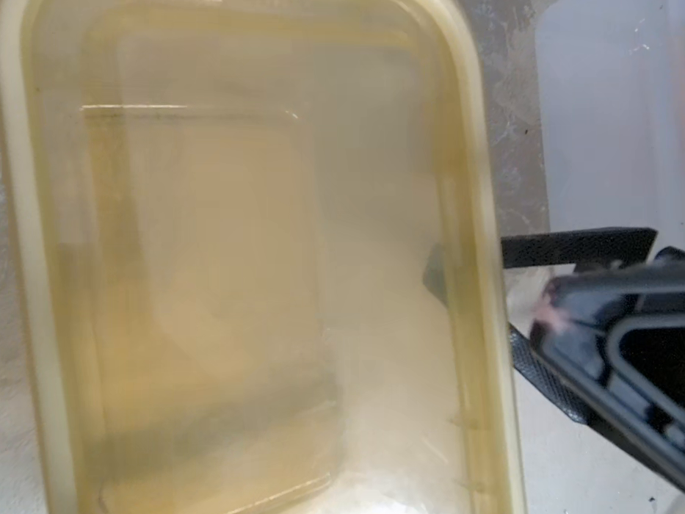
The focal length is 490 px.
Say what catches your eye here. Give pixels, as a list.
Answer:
- box floor [241,270]
- clear frosted lunch box [616,94]

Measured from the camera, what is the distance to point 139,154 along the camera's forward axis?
0.154 meters

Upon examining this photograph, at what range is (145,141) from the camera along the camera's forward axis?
0.155 m

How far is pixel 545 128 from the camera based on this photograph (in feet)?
0.920

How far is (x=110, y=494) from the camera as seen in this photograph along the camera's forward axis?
0.470 feet

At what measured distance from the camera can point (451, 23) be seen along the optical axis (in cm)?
15.4

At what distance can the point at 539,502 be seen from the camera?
10.31 inches
